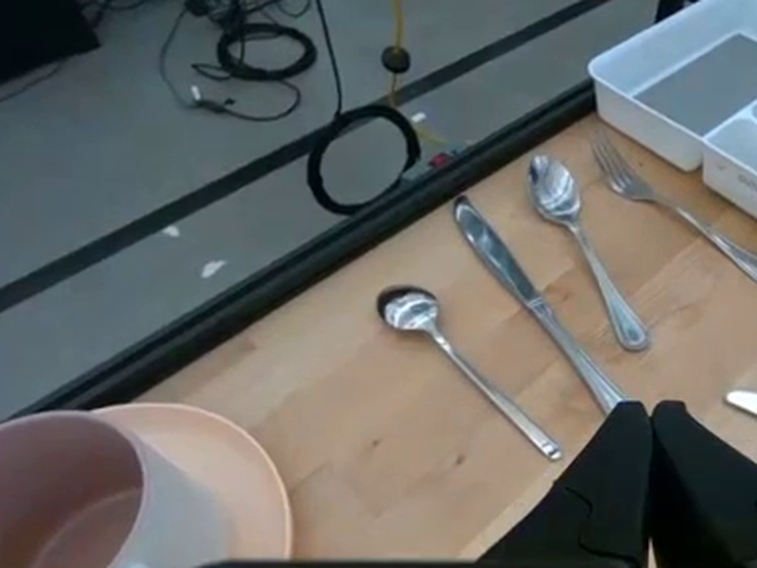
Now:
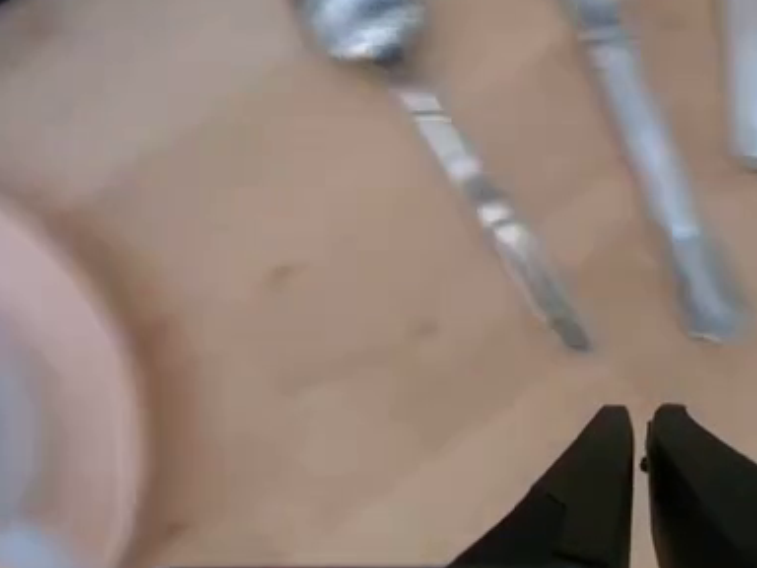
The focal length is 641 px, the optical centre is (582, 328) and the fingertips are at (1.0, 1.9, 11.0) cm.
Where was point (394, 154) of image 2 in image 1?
[435, 373]
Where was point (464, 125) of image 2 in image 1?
[472, 355]
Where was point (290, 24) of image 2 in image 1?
[371, 329]
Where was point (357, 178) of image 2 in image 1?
[415, 387]
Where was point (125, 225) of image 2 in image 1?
[281, 431]
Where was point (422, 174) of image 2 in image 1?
[452, 380]
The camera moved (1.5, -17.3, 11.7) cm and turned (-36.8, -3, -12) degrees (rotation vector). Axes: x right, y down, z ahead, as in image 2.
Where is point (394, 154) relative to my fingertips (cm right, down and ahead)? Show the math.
Match in image 1: (435, 373)
Lens distortion: small
Without the rotation = (435, 373) rotated by (36.8, 3, 12) degrees = (488, -117)
Parallax in y = -117 - 154 = -271 px
Pixels from centre = -117 - 328 = -445 px
Depth = (focal length · move down - pixels from centre · move ahead) / parallax = (641 · (-17.3) - (-445) · 11.7) / (-271) = (-11089.3 - (-5206.5)) / (-271) = -5882.8 / (-271) = 21.7 cm
Right of the camera = (x - centre x) · depth / focal length = (394 - 582) · 21.7 / 641 = -6.4 cm
Down from the camera = (y - centre y) · depth / focal length = (154 - 328) · 21.7 / 641 = -5.9 cm
Offset = (right, down, depth) - fingertips = (-6.4, -5.9, 21.7) - (1.0, 1.9, 11.0) = (-7.4, -7.8, 10.7) cm
Between the fingers? no
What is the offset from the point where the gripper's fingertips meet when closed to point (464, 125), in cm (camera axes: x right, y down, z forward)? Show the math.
Match in image 1: (472, 355)
Lens distortion: small
Without the rotation = (472, 355) rotated by (36.8, 3, 12) degrees = (534, -133)
Parallax in y = -133 - 125 = -258 px
Pixels from centre = -133 - 328 = -461 px
Depth = (focal length · move down - pixels from centre · move ahead) / parallax = (641 · (-17.3) - (-461) · 11.7) / (-258) = (-11089.3 - (-5393.7)) / (-258) = -5695.6 / (-258) = 22.1 cm
Right of the camera = (x - centre x) · depth / focal length = (464 - 582) · 22.1 / 641 = -4.1 cm
Down from the camera = (y - centre y) · depth / focal length = (125 - 328) · 22.1 / 641 = -7.0 cm
Offset = (right, down, depth) - fingertips = (-4.1, -7.0, 22.1) - (1.0, 1.9, 11.0) = (-5.1, -8.9, 11.1) cm
Between the fingers? no
